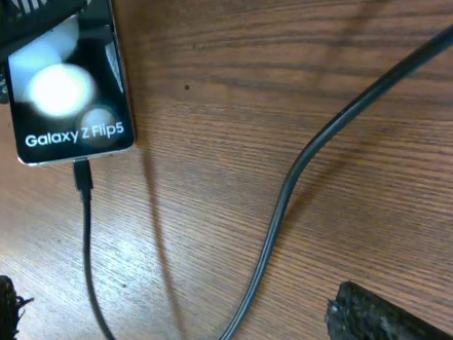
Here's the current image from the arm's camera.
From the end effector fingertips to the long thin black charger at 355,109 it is 10.2 centimeters.
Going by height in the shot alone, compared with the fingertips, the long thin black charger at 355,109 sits higher.
